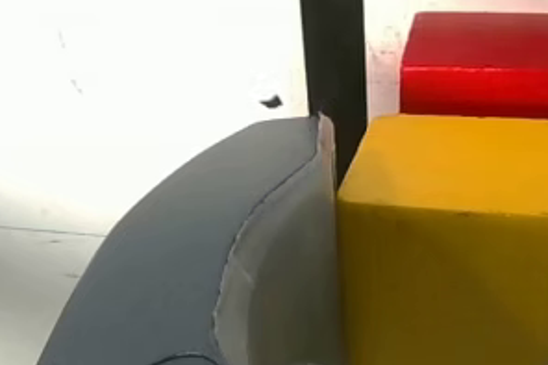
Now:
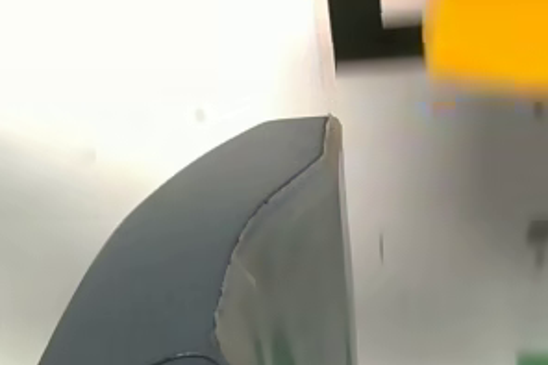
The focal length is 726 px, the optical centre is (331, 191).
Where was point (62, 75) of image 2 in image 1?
[47, 205]
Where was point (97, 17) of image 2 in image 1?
[83, 160]
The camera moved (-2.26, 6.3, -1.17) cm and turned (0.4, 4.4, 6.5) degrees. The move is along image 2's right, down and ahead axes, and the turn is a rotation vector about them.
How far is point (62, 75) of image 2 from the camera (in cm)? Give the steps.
Match in image 1: (47, 205)
Lens distortion: small
Corrected for the turn = (47, 205) rotated by (-0.4, -4.4, -6.5) degrees = (-16, 247)
Parallax in y = 247 - 75 = 172 px
Pixels from centre = 247 - 191 = 56 px
Depth = (focal length * move down - pixels from centre * move ahead) / parallax = (726 * 6.3 - 56 * (-1.17)) / 172 = (4573.8 - (-65.52)) / 172 = 4639.32 / 172 = 27.0 cm
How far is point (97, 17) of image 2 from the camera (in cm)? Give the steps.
Match in image 1: (83, 160)
Lens distortion: small
Corrected for the turn = (83, 160) rotated by (-0.4, -4.4, -6.5) degrees = (17, 197)
Parallax in y = 197 - 17 = 180 px
Pixels from centre = 197 - 191 = 6 px
Depth = (focal length * move down - pixels from centre * move ahead) / parallax = (726 * 6.3 - 6 * (-1.17)) / 180 = (4573.8 - (-7.02)) / 180 = 4580.82 / 180 = 25.4 cm
